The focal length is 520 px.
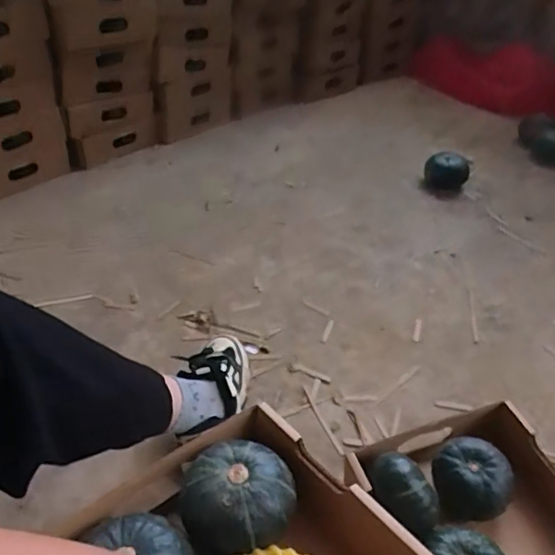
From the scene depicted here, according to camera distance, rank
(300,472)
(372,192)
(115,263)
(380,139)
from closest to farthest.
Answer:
(300,472)
(115,263)
(372,192)
(380,139)

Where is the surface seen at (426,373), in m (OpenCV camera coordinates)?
(0.247, 0.160, 0.869)

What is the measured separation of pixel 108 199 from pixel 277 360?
533 millimetres

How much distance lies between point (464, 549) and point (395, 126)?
1253 mm

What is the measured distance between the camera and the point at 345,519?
1.587 ft

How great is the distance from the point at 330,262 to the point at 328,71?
0.95 m

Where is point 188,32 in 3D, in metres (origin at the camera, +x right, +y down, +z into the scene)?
(-0.259, -0.711, 1.523)

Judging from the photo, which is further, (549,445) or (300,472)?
(549,445)

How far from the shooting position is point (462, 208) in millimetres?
1288

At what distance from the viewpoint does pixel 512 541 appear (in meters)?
0.59

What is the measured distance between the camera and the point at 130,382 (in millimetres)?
563

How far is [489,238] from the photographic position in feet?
3.90

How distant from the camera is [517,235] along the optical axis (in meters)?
1.20

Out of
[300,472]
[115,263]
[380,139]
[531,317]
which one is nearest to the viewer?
[300,472]

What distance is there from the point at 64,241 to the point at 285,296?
496mm

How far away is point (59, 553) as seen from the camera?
0.880ft

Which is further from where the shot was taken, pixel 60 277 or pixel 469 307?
pixel 60 277

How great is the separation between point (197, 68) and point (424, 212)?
0.71 meters

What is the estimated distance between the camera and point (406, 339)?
927 mm

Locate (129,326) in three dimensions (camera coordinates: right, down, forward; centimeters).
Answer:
(-27.2, 9.0, 96.4)

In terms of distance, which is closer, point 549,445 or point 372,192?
point 549,445

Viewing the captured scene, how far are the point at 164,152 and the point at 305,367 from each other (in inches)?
33.41

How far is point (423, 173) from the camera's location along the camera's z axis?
139.2cm
